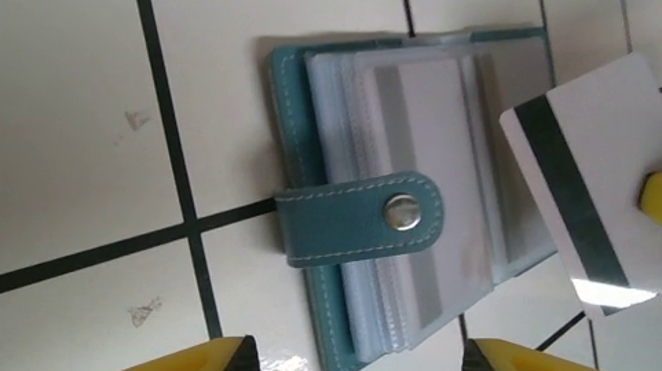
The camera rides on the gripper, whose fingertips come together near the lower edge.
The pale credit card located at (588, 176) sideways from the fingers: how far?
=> 3 in right
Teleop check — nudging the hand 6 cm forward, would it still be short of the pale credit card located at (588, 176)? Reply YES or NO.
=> YES
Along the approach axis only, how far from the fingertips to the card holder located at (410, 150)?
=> 4 in
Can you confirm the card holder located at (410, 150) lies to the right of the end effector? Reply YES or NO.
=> YES
